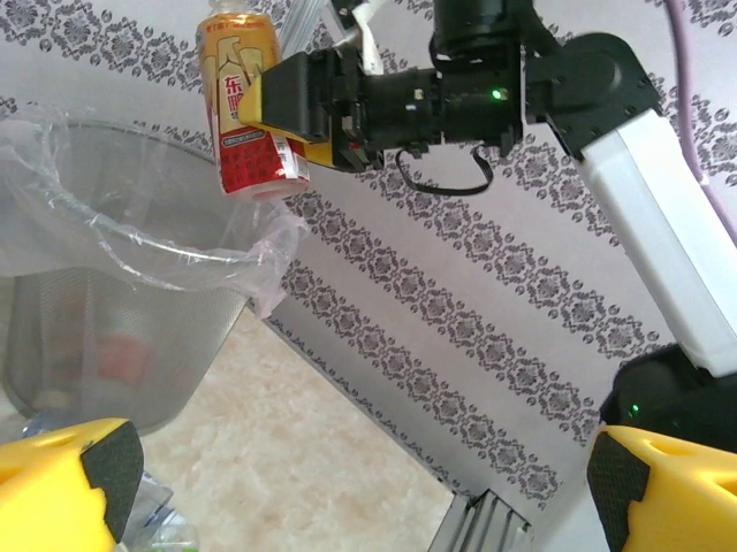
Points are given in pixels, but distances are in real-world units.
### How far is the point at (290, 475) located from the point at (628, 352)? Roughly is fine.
496 mm

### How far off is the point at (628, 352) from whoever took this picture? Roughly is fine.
635 mm

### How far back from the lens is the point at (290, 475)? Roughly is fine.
588 mm

